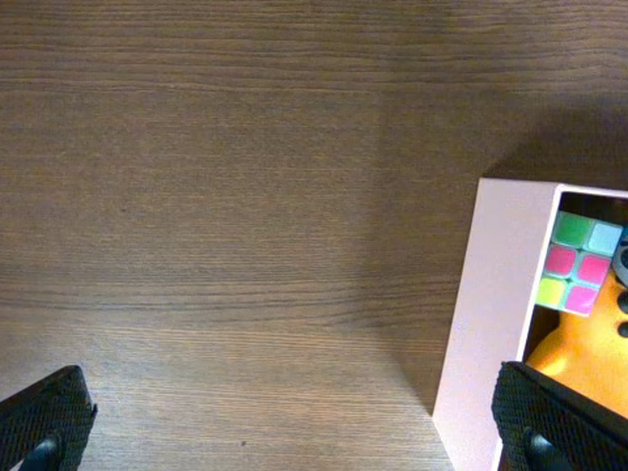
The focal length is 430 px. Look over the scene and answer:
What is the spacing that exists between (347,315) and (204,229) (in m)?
0.124

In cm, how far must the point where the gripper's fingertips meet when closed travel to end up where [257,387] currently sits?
25.3

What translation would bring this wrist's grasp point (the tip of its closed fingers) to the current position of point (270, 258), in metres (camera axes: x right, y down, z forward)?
(-0.028, -0.017, 0.219)

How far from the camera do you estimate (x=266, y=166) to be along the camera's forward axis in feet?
0.996

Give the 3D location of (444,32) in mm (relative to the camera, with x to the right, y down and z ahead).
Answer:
(87, -136, 287)

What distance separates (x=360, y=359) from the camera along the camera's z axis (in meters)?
0.324

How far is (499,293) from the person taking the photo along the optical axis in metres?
0.249

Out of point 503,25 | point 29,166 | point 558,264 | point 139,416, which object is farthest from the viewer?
point 139,416

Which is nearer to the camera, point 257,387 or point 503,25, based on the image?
point 503,25

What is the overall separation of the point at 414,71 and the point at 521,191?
0.111 m

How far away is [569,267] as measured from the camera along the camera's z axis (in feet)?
0.826

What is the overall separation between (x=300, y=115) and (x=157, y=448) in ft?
0.941

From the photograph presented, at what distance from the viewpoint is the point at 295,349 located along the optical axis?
0.324m

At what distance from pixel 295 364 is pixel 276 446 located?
0.073m

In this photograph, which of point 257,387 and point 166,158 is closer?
point 166,158

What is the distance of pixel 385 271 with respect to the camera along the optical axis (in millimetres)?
313

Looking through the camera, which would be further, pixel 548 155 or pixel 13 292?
pixel 13 292

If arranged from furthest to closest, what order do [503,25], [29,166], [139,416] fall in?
[139,416] > [29,166] > [503,25]

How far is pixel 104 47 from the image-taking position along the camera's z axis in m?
0.293

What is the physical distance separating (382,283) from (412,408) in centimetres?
10.3

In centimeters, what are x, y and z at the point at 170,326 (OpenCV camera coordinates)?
(-11.1, 7.0, 32.4)

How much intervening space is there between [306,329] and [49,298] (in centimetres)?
20.3

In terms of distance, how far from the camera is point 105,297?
1.055 ft

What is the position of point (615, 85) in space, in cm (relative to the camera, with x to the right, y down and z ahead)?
(20.2, -10.0, 29.0)

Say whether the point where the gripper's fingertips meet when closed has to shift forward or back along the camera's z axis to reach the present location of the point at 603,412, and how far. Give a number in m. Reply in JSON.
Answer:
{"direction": "back", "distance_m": 0.024}

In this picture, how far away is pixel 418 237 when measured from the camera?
1.013 feet

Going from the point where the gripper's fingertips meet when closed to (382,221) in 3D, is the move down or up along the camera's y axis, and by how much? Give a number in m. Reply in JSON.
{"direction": "up", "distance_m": 0.044}
